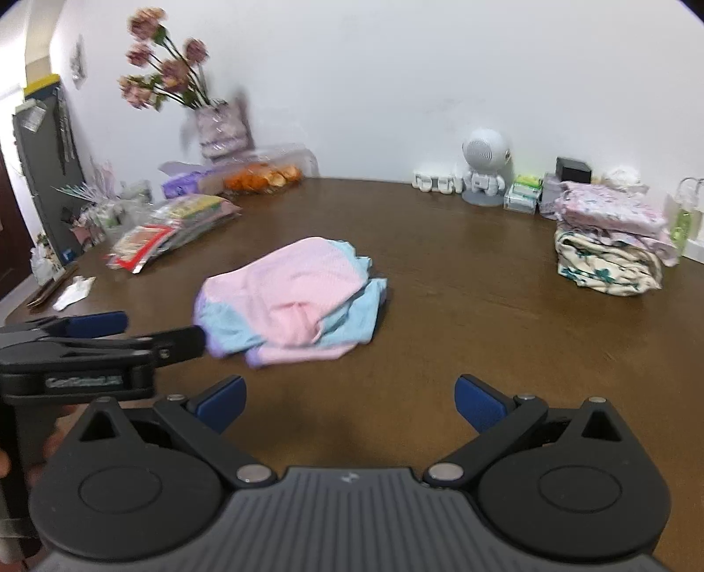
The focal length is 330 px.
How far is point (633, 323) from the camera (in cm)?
25.6
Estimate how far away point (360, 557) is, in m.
0.04
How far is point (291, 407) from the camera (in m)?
0.25
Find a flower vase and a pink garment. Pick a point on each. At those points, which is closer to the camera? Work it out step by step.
Flower vase: pixel (221, 128), depth ≈ 73.1 cm
Pink garment: pixel (287, 291), depth ≈ 31.7 cm
Comparison: 31.7 < 73.1
Closer: pink garment
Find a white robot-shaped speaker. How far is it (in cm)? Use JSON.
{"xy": [487, 153], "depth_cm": 47.0}
